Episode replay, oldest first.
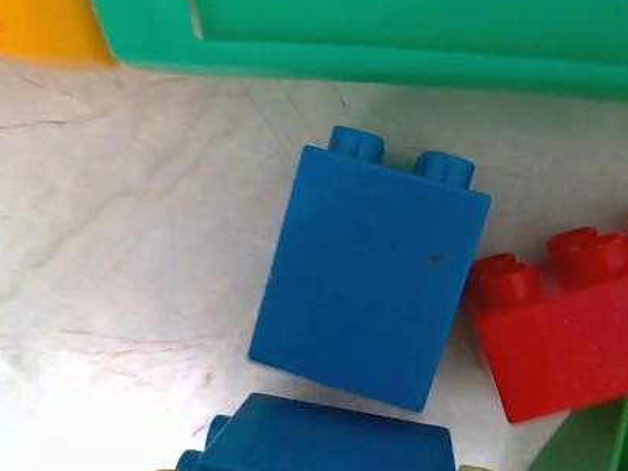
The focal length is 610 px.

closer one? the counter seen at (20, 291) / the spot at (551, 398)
spot at (551, 398)
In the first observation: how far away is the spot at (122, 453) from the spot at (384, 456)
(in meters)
0.076
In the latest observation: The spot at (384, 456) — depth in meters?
0.097
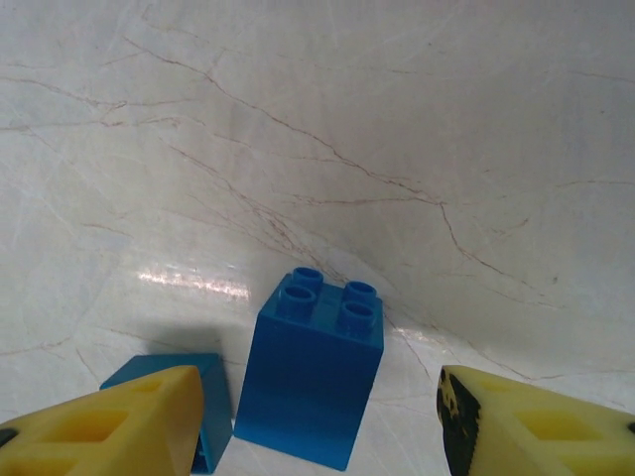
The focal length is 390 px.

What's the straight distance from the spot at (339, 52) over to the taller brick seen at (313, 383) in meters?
0.088
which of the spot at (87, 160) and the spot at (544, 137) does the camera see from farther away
spot at (87, 160)
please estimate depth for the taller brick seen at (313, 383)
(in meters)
0.096
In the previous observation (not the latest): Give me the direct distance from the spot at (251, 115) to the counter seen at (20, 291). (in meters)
0.069
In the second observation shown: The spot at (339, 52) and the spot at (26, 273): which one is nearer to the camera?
spot at (339, 52)
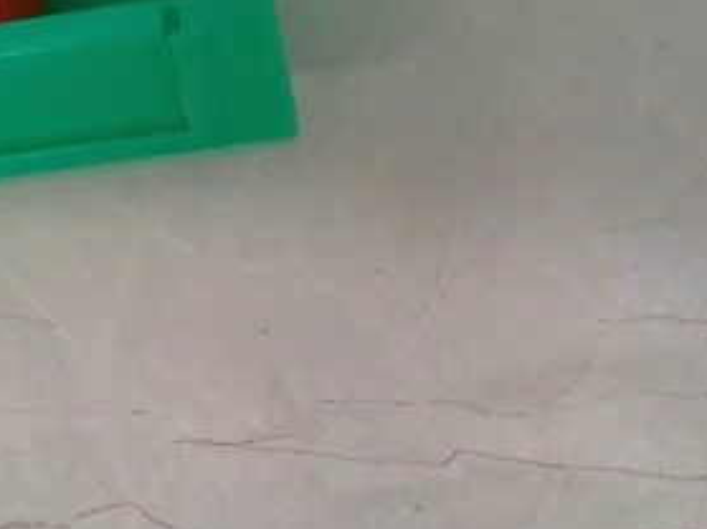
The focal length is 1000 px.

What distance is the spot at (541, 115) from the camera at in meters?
0.177
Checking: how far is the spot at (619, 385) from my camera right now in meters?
0.178
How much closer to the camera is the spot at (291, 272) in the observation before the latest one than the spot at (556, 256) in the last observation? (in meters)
0.053
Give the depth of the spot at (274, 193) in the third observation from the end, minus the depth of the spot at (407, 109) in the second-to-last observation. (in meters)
0.026
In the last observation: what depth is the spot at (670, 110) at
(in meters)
0.175
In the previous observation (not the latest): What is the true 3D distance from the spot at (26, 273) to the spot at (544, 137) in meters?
0.175
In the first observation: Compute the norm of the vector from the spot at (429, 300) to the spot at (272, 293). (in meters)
0.026
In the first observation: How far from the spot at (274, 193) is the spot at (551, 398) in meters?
0.069
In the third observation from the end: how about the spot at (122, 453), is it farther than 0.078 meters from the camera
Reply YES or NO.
YES
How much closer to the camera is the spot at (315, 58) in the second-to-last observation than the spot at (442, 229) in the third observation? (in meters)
0.070
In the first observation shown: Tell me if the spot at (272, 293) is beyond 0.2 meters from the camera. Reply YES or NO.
NO
